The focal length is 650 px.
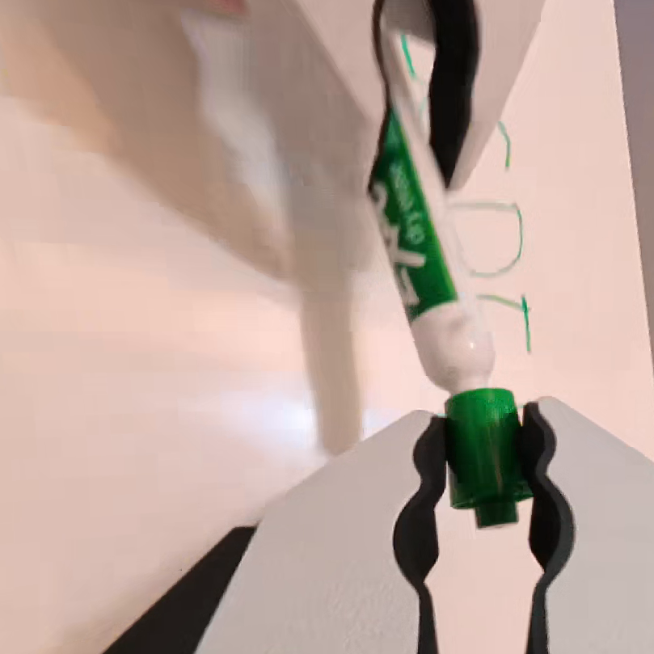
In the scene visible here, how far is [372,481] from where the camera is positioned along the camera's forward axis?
0.102 meters

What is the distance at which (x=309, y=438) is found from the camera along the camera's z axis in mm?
178

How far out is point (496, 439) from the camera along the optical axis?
12.5 centimetres

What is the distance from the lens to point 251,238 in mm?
193

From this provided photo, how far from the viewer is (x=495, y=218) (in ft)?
0.717

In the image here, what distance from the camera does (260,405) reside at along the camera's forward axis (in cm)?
17.8

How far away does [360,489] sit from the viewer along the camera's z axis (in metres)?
0.100
